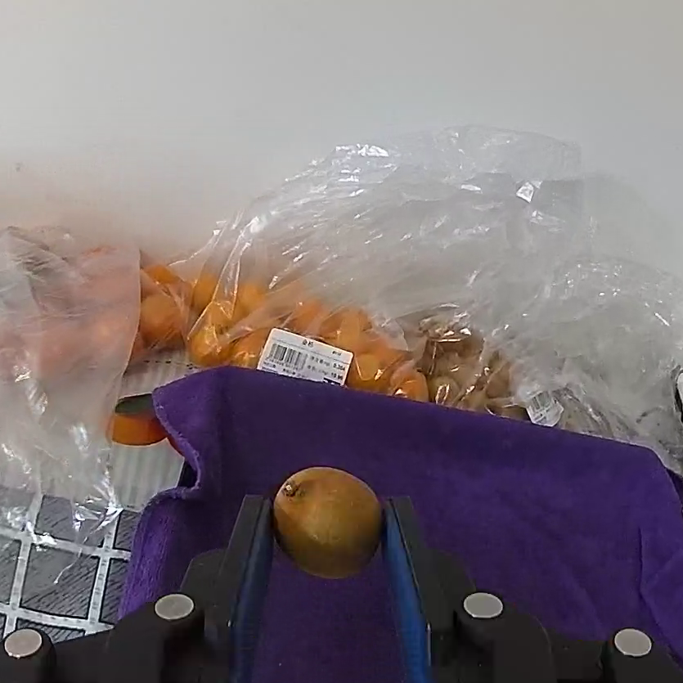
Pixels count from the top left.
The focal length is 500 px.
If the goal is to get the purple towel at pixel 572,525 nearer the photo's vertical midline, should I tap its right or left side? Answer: right
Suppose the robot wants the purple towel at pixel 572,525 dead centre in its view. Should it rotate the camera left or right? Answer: right
